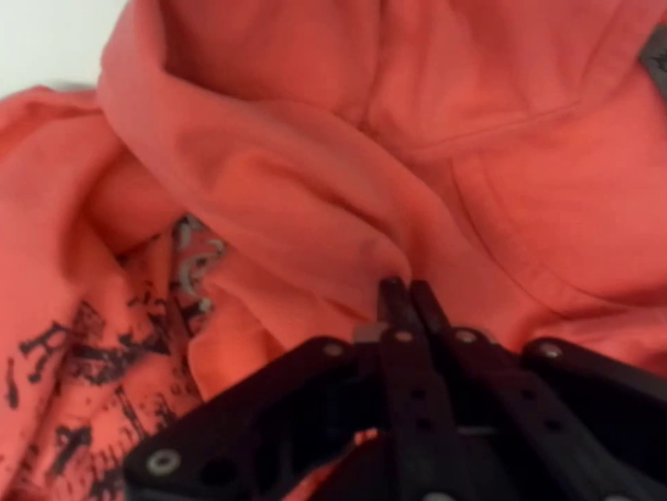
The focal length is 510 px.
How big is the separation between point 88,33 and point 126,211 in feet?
0.27

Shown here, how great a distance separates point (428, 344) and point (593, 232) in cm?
11.5

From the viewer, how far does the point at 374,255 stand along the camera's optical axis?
0.17m

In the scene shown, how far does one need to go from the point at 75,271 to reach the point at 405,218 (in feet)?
0.39

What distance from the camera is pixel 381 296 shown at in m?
0.16

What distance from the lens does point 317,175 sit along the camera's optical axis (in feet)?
0.54

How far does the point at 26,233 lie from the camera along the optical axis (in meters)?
0.17

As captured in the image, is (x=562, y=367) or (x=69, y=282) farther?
(x=69, y=282)

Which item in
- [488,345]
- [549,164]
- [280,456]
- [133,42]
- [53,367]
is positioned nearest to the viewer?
[280,456]

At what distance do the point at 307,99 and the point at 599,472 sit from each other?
14.6cm

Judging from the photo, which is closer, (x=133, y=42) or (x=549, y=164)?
(x=133, y=42)

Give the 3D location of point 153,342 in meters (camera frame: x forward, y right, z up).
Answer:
(0.194, -0.070, -0.035)

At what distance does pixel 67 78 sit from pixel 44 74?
1.1cm

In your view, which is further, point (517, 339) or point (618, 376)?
point (517, 339)

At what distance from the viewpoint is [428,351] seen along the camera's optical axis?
4.82 inches

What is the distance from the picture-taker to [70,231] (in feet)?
0.57

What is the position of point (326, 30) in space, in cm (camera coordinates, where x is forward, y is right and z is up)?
(18.0, -0.2, 7.7)

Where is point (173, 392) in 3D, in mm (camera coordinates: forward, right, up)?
(196, -63, -55)

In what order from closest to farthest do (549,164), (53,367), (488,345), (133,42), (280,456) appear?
1. (280,456)
2. (488,345)
3. (133,42)
4. (53,367)
5. (549,164)

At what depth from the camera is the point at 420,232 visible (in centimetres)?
19.1

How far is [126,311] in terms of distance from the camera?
0.606 ft

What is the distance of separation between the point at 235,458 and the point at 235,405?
0.01 metres

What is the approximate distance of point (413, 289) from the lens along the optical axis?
0.16m
